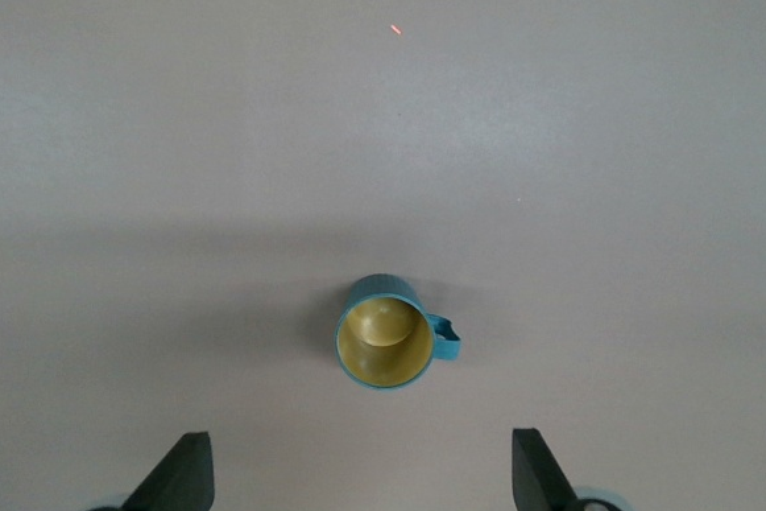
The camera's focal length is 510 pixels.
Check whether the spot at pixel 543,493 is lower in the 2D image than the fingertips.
yes
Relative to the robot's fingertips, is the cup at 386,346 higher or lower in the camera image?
higher
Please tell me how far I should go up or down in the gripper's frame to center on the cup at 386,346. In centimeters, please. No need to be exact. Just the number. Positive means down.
7
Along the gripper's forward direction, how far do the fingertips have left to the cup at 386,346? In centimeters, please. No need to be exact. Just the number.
33
